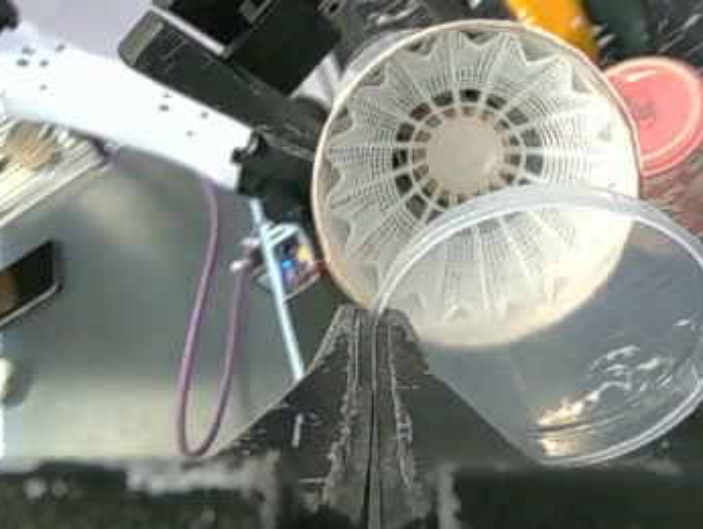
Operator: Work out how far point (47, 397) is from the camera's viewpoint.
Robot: 81.5 centimetres.
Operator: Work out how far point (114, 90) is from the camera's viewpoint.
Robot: 58.6 centimetres.
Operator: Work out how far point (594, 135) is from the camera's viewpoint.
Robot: 16.8 centimetres.
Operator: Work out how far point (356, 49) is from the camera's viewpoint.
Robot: 80.0 centimetres.
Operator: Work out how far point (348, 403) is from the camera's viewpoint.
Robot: 9.7 centimetres.
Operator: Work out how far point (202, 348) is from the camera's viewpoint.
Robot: 74.1 centimetres.
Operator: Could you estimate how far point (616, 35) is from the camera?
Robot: 63.4 centimetres.
